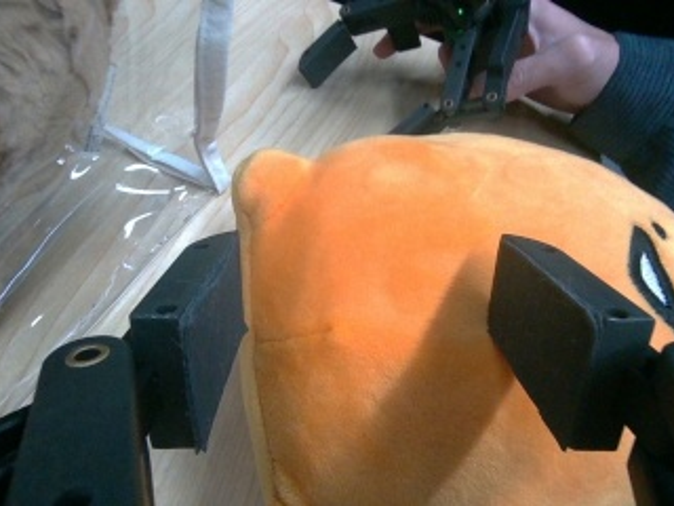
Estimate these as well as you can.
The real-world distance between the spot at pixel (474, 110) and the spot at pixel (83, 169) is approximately 0.203m.
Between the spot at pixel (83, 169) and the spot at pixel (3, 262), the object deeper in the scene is the spot at pixel (83, 169).
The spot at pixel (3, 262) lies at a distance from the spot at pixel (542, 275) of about 0.200m.
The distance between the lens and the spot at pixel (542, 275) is 0.076m.
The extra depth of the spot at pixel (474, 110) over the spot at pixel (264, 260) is 0.124m.
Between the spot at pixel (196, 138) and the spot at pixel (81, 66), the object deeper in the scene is the spot at pixel (196, 138).
